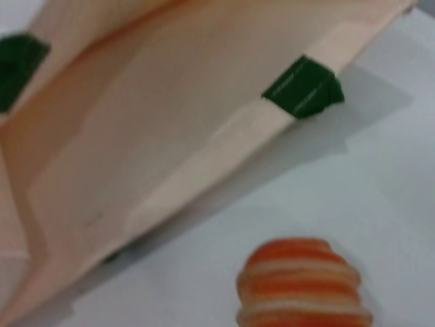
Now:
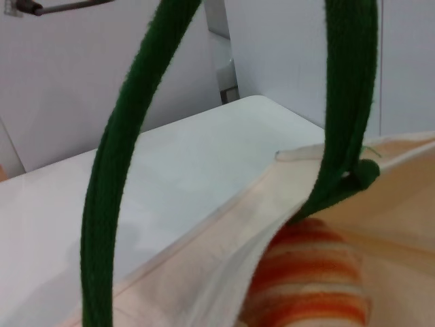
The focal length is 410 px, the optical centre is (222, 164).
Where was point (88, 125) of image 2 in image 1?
out of view
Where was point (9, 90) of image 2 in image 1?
out of view
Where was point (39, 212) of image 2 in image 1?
out of view
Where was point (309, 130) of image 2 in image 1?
out of view
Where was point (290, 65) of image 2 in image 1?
out of view
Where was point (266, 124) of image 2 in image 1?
out of view
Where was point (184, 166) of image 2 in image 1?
out of view
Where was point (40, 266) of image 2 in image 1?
out of view
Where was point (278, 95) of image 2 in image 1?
out of view
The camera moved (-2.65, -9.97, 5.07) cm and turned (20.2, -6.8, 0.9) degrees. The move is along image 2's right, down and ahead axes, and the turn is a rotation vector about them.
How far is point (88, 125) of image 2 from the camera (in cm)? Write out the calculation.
In image 1: out of view, so can't triangulate
Estimated depth: about 73.9 cm
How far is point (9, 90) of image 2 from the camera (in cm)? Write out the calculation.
In image 1: out of view, so can't triangulate
Estimated depth: about 65.4 cm
